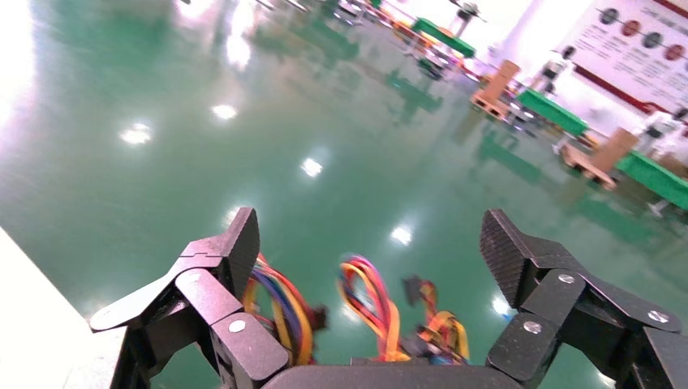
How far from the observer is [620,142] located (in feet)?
12.82

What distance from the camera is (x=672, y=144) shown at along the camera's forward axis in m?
4.24

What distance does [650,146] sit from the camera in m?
4.15

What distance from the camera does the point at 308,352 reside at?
0.817ft
